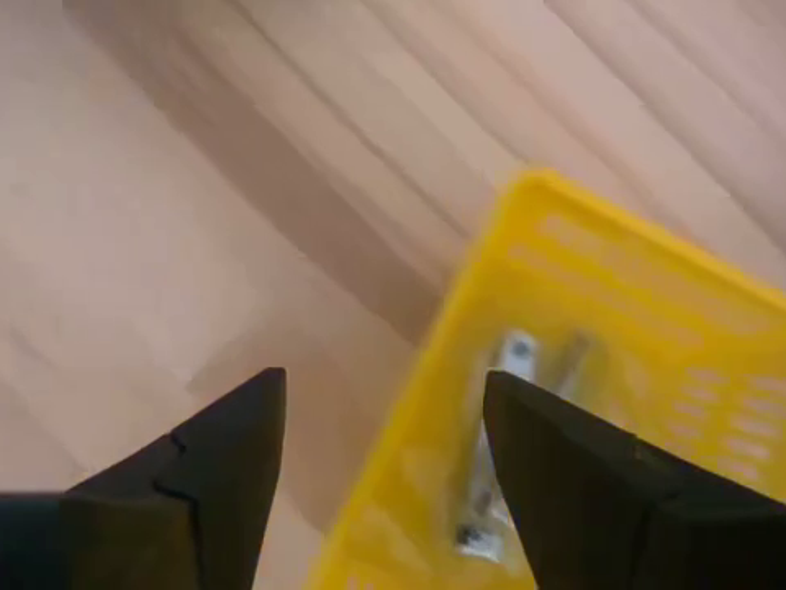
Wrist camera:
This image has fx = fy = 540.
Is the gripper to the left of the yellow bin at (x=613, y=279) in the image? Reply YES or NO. YES
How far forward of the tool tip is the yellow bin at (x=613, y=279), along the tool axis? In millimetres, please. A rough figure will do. 73mm
